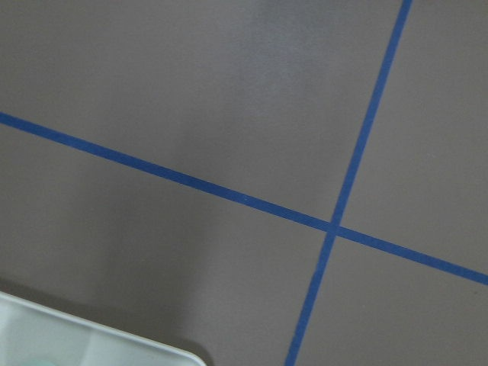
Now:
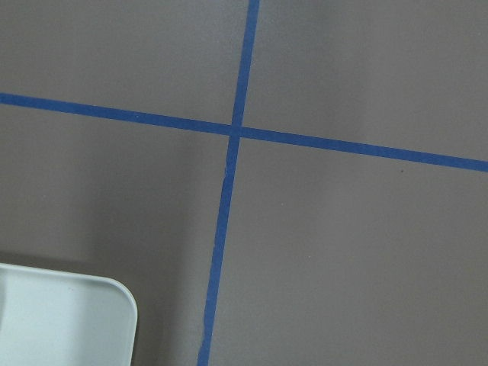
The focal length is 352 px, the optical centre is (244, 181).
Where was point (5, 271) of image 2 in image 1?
[90, 330]
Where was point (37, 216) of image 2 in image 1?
[134, 279]
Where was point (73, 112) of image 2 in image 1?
[187, 184]
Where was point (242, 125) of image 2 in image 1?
[340, 224]
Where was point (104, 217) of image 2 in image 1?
[198, 290]
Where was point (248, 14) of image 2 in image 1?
[361, 123]
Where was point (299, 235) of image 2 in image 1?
[375, 338]
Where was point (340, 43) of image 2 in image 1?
[439, 164]
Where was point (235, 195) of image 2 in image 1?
[324, 290]
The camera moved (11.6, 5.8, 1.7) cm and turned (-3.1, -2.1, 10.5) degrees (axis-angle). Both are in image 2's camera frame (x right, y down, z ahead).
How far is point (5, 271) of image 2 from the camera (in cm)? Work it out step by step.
Match in image 1: (90, 330)
Lens distortion: small
With the camera's turn undone = (90, 330) rotated by (3.1, 2.1, -10.5) degrees = (135, 330)
Disparity in x = 135 - 5 = 130 px
Pixels from centre = 135 - 244 = -109 px
Depth = (focal length · move right - pixels from centre · move ahead) / disparity = (352 · 11.6 - (-109) · 1.7) / 130 = (4083.2 - (-185.3)) / 130 = 4268.5 / 130 = 32.8 cm
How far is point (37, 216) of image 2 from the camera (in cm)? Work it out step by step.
Match in image 1: (134, 279)
Lens distortion: small
With the camera's turn undone = (134, 279) rotated by (3.1, 2.1, -10.5) degrees = (167, 275)
Disparity in x = 167 - 37 = 130 px
Pixels from centre = 167 - 244 = -77 px
Depth = (focal length · move right - pixels from centre · move ahead) / disparity = (352 · 11.6 - (-77) · 1.7) / 130 = (4083.2 - (-130.9)) / 130 = 4214.1 / 130 = 32.4 cm
